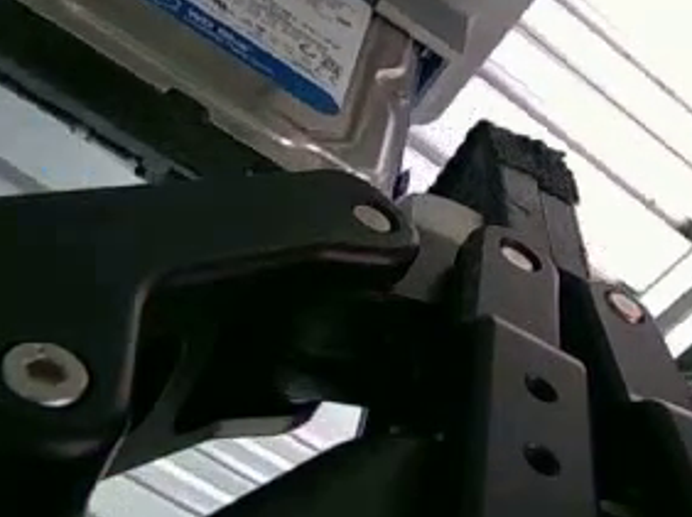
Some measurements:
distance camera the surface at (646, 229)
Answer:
0.387 meters
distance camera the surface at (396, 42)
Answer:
0.303 meters
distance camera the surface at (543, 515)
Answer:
0.076 meters
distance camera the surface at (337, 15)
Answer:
0.289 meters
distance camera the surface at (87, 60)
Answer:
0.207 meters
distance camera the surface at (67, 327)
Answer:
0.080 meters
